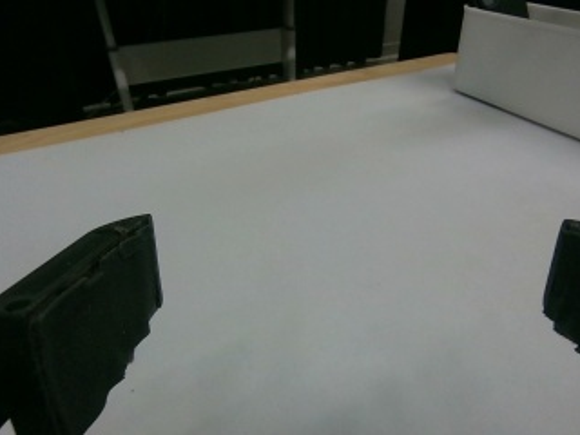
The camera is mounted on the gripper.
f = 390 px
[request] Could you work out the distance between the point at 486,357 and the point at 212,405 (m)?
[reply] 0.129 m
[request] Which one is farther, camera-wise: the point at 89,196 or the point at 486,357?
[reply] the point at 89,196
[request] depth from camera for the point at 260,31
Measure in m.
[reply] 1.722 m
